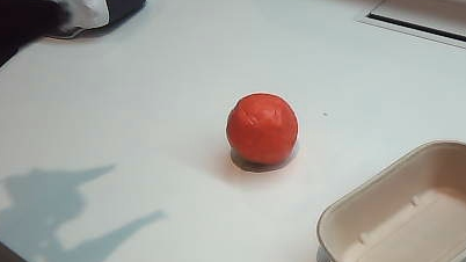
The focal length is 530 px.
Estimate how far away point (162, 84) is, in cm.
70.3
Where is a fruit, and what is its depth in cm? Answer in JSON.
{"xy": [261, 124], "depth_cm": 52.5}
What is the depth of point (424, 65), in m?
0.680
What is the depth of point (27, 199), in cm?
56.8
